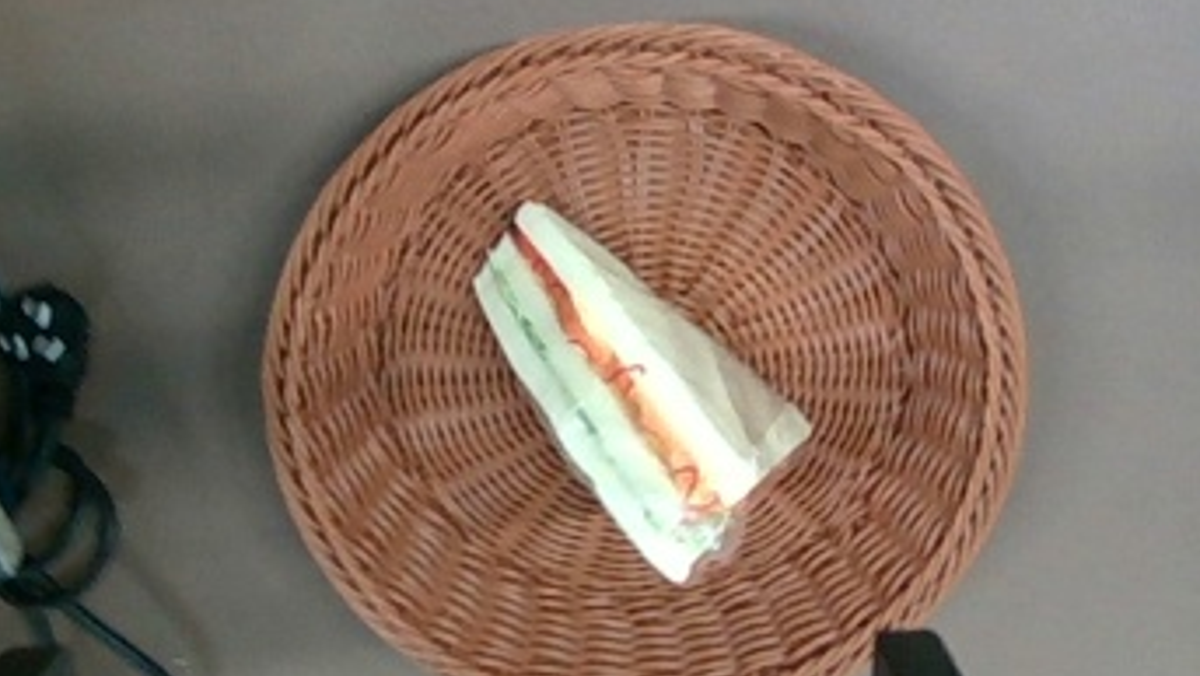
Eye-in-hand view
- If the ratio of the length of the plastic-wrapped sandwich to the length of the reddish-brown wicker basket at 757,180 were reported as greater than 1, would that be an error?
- Yes
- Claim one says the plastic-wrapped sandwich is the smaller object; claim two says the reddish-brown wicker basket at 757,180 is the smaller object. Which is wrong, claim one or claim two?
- Claim two
